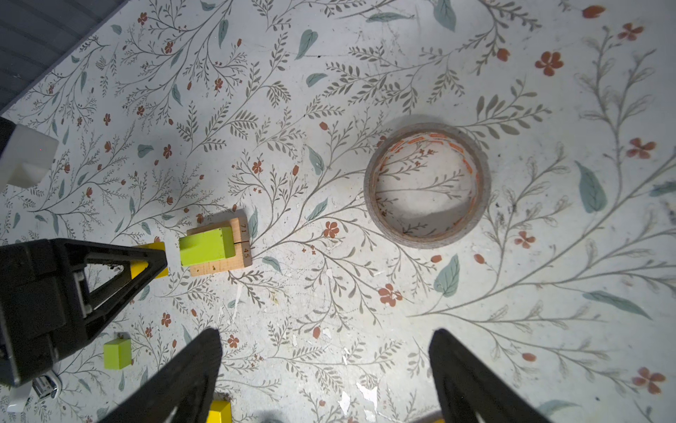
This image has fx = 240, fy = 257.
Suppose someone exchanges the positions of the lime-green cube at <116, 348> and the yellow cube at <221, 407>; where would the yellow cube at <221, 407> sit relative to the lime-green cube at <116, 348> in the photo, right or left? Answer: left
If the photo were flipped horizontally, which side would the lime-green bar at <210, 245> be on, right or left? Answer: right
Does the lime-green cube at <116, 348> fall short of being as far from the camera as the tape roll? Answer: no
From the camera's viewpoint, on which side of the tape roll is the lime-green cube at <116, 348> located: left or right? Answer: left
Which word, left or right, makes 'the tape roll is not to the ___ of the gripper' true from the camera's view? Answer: left
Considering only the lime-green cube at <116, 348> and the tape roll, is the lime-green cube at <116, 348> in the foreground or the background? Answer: the background
